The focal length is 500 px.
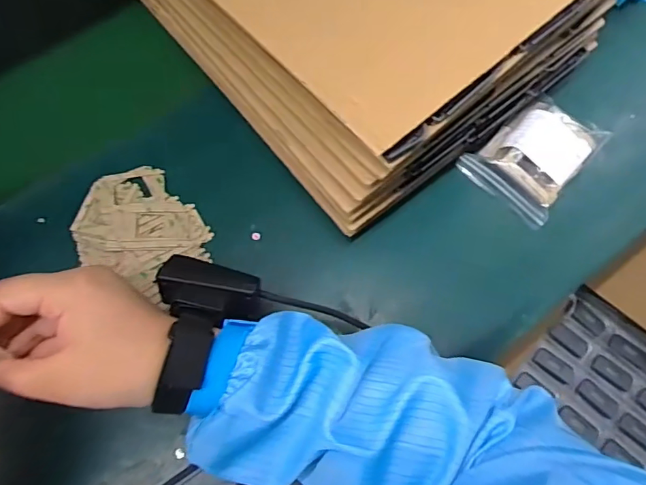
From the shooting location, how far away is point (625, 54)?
0.48 meters

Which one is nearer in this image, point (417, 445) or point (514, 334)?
point (417, 445)

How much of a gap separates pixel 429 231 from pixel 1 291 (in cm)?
32.0

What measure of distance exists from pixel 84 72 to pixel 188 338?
1.100 ft

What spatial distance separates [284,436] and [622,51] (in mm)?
480

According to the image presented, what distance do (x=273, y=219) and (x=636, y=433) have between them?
0.84m

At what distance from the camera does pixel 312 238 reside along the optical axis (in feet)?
1.42

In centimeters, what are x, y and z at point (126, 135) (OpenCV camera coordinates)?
(-22.0, -12.0, 57.1)

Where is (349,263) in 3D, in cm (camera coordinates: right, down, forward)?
(2.3, 1.9, 42.8)

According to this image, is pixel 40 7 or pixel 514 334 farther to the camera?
pixel 40 7

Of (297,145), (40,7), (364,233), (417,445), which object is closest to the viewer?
(417,445)

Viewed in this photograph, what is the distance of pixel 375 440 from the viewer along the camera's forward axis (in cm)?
29.9

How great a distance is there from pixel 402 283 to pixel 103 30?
401 mm

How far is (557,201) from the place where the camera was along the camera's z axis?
1.416 ft

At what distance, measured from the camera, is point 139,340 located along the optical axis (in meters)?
0.31

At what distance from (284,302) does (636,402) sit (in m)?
0.84

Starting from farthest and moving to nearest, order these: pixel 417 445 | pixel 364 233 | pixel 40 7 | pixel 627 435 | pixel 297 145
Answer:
1. pixel 627 435
2. pixel 40 7
3. pixel 364 233
4. pixel 297 145
5. pixel 417 445

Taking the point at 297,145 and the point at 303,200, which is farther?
the point at 303,200

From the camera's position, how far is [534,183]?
1.381 ft

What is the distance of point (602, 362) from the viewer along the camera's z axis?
3.033ft

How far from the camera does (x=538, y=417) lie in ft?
1.02

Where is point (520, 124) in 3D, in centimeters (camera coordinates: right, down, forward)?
(17.9, -10.7, 44.5)

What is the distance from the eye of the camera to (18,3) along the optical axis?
0.52 meters
